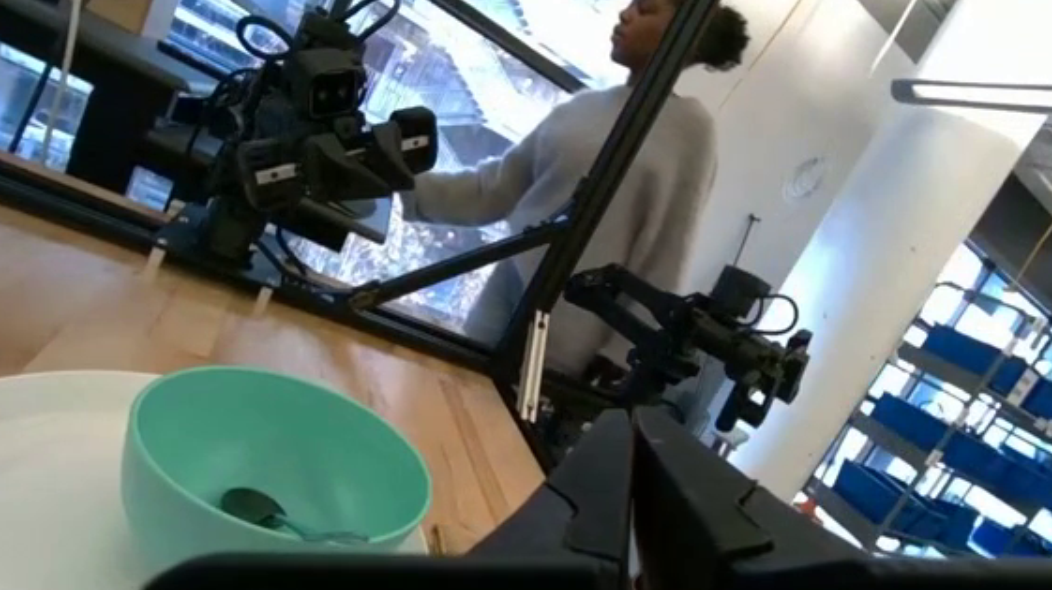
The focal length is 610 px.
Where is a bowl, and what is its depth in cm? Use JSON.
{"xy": [233, 427], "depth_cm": 33.9}
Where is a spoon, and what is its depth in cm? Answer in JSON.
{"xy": [250, 504], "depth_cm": 32.7}
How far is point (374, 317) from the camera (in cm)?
76.2
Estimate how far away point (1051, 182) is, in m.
3.872
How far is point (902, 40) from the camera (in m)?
3.426
